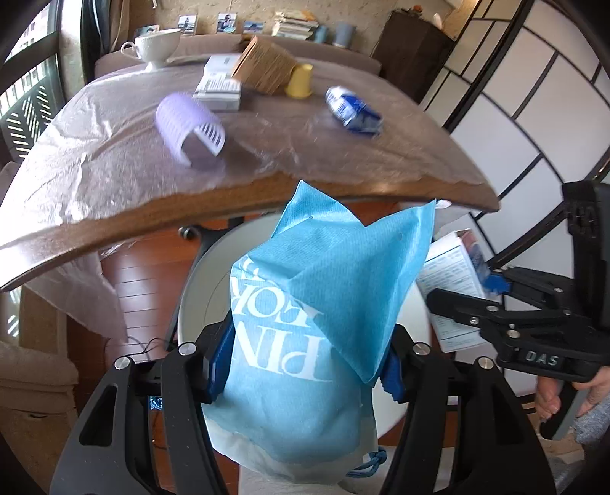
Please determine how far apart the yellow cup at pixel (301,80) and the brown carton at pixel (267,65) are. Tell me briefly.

Approximately 4.7 centimeters.

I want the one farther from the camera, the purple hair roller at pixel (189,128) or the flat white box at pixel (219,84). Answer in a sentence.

The flat white box is farther.

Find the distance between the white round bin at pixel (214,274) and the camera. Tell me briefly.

Depth: 22.5 centimeters.

